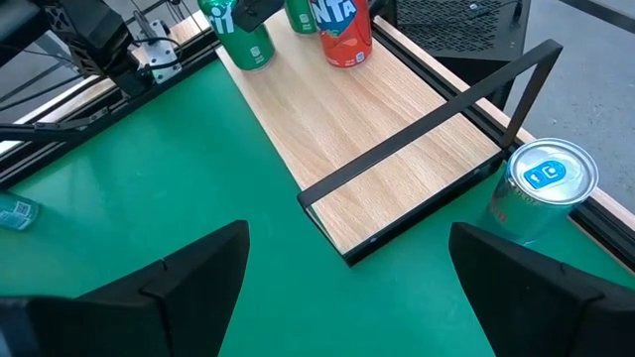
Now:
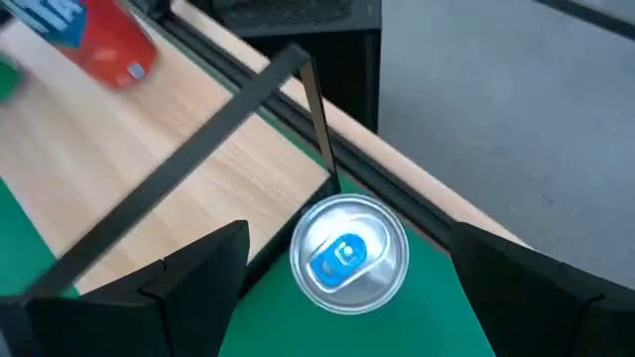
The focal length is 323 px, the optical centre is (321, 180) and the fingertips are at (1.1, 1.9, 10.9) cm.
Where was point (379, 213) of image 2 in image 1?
[575, 155]
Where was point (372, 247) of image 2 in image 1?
[569, 170]
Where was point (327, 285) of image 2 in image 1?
[534, 186]
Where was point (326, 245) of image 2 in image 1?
[535, 165]
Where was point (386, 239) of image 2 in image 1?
[581, 168]
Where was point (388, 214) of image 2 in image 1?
[583, 157]
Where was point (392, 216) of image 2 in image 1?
[586, 156]
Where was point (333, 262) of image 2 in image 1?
[540, 175]
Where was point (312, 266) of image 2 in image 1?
[523, 175]
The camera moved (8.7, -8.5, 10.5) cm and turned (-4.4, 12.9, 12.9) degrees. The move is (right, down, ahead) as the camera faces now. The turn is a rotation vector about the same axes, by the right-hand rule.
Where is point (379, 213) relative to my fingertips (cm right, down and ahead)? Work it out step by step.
Same point in image 1: (575, 155)
Lens distortion: small
Without the rotation = (575, 155) rotated by (4.4, -12.9, -12.9) degrees = (464, 93)
Shift in y = 93 − 213 = -120 px
Pixels from centre = 93 − 180 = -87 px
Depth = (focal length × move down − pixels from centre × move ahead) ÷ shift = (323 × (-8.5) − (-87) × 10.5) ÷ (-120) = (-2745.5 − (-913.5)) ÷ (-120) = -1832 ÷ (-120) = 15.3 cm
Right of the camera = (x − centre x) × depth ÷ focal length = (379 − 321) × 15.3 ÷ 323 = 2.7 cm
Down from the camera = (y − centre y) × depth ÷ focal length = (213 − 180) × 15.3 ÷ 323 = 1.6 cm
From the fingertips = (right, down, depth) − fingertips = (2.7, 1.6, 15.3) − (1.1, 1.9, 10.9) = (1.6, -0.3, 4.4) cm
Between the fingers? no
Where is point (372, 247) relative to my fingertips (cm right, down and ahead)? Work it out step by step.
Same point in image 1: (569, 170)
Lens distortion: small
Without the rotation = (569, 170) rotated by (4.4, -12.9, -12.9) degrees = (462, 107)
Shift in y = 107 − 247 = -140 px
Pixels from centre = 107 − 180 = -73 px
Depth = (focal length × move down − pixels from centre × move ahead) ÷ shift = (323 × (-8.5) − (-73) × 10.5) ÷ (-140) = (-2745.5 − (-766.5)) ÷ (-140) = -1979 ÷ (-140) = 14.1 cm
Right of the camera = (x − centre x) × depth ÷ focal length = (372 − 321) × 14.1 ÷ 323 = 2.2 cm
Down from the camera = (y − centre y) × depth ÷ focal length = (247 − 180) × 14.1 ÷ 323 = 2.9 cm
From the fingertips = (right, down, depth) − fingertips = (2.2, 2.9, 14.1) − (1.1, 1.9, 10.9) = (1.1, 1.0, 3.2) cm
Between the fingers? no
